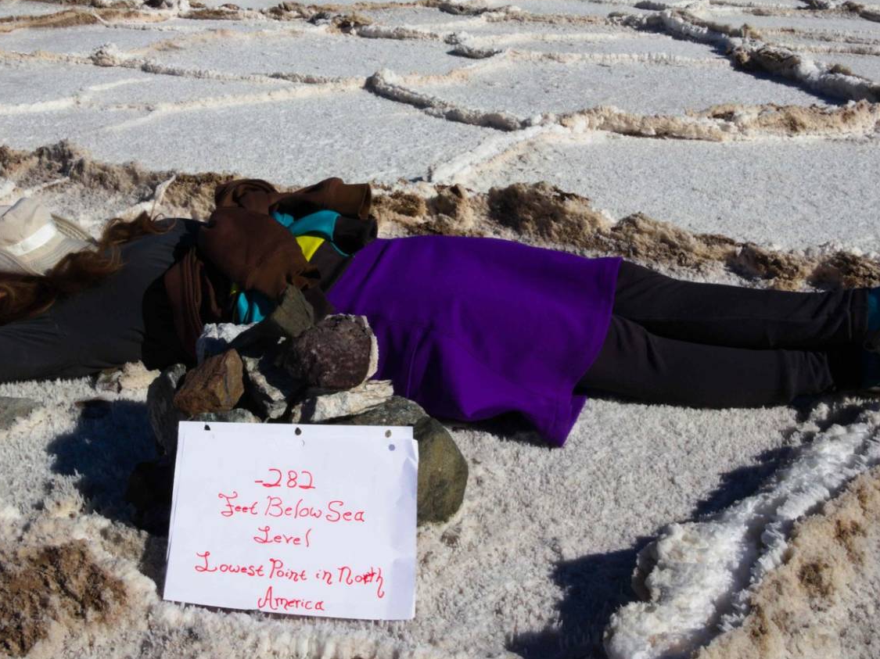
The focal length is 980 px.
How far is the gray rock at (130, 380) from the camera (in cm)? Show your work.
Edges: (93, 382), (159, 374)
Real size ~ 12.8 cm
Apparent size = sqrt((159 - 93)**2 + (382 - 374)**2) = 66 px
Depth = focal length * real size / apparent size = 980 * 12.8 / 66 = 190.1 cm
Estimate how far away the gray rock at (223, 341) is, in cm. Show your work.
Edges: (195, 351), (250, 326)
Real size ~ 10.4 cm
Apparent size = sqrt((250 - 195)**2 + (351 - 326)**2) = 60 px
Depth = focal length * real size / apparent size = 980 * 10.4 / 60 = 169.9 cm
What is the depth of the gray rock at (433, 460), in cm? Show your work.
Edges: (353, 414), (449, 520)
Real size ~ 21.3 cm
Apparent size = sqrt((449 - 353)**2 + (520 - 414)**2) = 143 px
Depth = focal length * real size / apparent size = 980 * 21.3 / 143 = 146.0 cm
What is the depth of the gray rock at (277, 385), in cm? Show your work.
Edges: (243, 358), (291, 408)
Real size ~ 10.8 cm
Apparent size = sqrt((291 - 243)**2 + (408 - 358)**2) = 69 px
Depth = focal length * real size / apparent size = 980 * 10.8 / 69 = 153.4 cm
